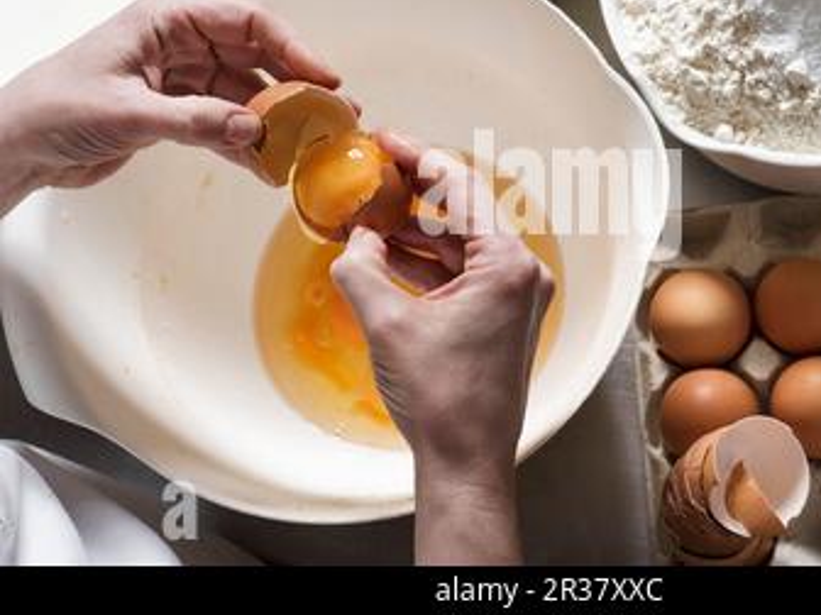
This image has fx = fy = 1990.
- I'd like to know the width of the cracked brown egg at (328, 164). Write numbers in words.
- Four centimetres
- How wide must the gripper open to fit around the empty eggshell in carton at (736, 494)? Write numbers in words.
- Five centimetres
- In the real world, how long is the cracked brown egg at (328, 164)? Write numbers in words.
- Seven centimetres
